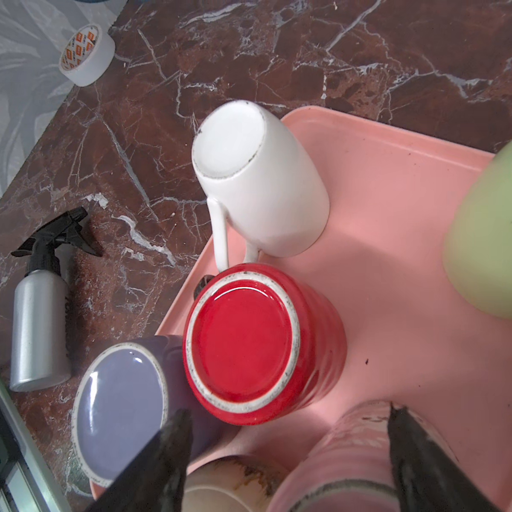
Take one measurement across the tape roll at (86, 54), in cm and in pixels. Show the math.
True span ≈ 8.9 cm
Edge pixels: (69, 79), (105, 31)
Span in the image = √((105 - 69)² + (79 - 31)²) = 60 px
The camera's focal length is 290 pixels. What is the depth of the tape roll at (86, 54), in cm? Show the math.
Depth = focal length · true span / span in the image = 290 · 8.9 / 60 = 43.0 cm
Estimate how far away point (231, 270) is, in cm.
17.1
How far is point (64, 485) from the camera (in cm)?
27.9
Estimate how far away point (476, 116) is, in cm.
23.2
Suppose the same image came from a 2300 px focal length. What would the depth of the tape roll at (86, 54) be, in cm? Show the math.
Depth = focal length · true span / span in the image = 2300 · 8.9 / 60 = 341.2 cm
